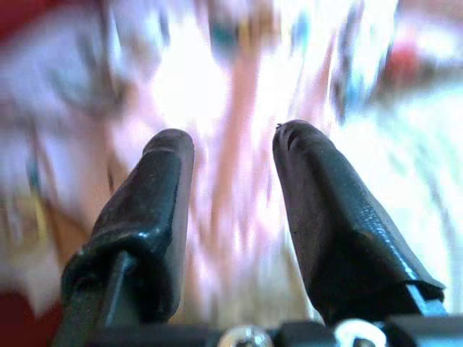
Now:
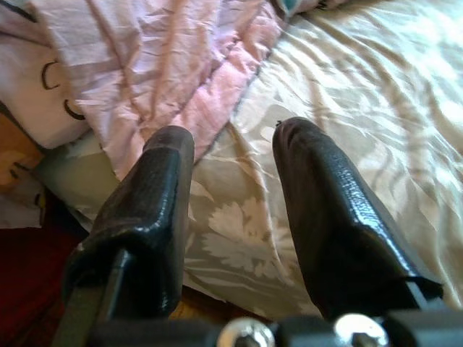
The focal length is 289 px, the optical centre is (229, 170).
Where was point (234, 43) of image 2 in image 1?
hidden
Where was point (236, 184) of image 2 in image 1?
[291, 302]
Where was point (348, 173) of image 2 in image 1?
on the gripper
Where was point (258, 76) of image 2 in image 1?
hidden
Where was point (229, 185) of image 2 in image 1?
[284, 302]
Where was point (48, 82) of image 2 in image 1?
hidden
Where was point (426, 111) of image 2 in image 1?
out of view
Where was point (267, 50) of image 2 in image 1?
hidden
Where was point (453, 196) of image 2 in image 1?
out of view
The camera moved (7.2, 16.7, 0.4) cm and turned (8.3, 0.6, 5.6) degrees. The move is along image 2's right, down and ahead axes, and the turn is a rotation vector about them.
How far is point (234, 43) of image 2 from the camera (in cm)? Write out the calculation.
In image 1: hidden, so can't triangulate
Depth: about 34.4 cm
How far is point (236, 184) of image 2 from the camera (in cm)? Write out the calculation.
In image 1: (291, 302)
Lens distortion: small
With the camera's turn undone = (291, 302) rotated by (-8.3, -0.6, -5.6) degrees = (308, 349)
Shift in y = 349 - 184 = 165 px
Pixels from centre = 349 - 170 = 179 px
Depth = (focal length * move down - pixels from centre * move ahead) / shift = (289 * 16.7 - 179 * 0.4) / 165 = (4826.3 - 71.6) / 165 = 4754.7 / 165 = 28.8 cm
